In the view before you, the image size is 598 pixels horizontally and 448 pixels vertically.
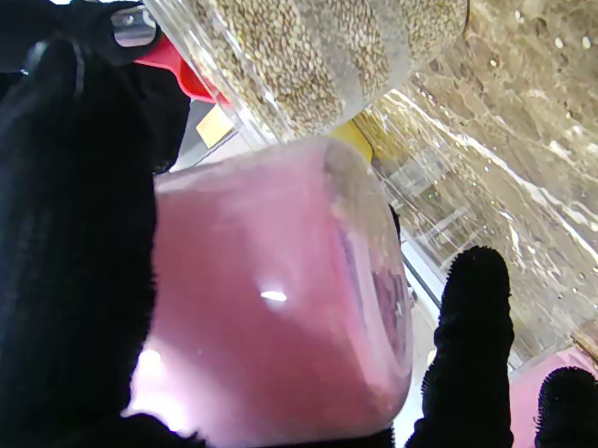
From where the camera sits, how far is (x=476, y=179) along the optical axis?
0.840 feet

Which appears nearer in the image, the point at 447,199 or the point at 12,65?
the point at 12,65

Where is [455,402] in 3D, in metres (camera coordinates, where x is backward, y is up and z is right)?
(-0.120, -0.048, 0.042)

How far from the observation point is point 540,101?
160mm

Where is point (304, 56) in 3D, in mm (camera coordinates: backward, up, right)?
(-147, 51, 2)

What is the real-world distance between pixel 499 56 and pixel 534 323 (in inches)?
8.79

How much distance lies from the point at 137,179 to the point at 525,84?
143 mm

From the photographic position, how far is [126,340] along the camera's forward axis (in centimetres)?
6.2

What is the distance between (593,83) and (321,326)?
108 millimetres

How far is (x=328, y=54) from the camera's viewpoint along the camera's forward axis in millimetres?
149

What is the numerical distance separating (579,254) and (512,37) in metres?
0.10

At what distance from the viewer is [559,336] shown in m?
0.29

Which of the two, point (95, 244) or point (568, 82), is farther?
point (568, 82)

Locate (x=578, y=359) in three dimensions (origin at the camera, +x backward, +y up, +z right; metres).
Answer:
(-0.265, -0.080, 0.164)

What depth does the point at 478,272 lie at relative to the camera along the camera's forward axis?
140 mm

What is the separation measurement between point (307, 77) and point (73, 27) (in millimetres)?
90

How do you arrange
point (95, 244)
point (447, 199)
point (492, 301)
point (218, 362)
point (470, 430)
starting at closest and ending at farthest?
point (95, 244)
point (218, 362)
point (470, 430)
point (492, 301)
point (447, 199)

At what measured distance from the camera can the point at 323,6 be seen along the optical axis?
0.14 meters

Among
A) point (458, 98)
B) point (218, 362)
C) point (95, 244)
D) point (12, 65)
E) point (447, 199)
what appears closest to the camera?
point (95, 244)

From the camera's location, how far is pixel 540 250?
0.23 metres

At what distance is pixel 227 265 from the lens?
86 millimetres

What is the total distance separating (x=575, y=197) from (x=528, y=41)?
0.06 metres

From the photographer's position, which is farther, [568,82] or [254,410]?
[568,82]
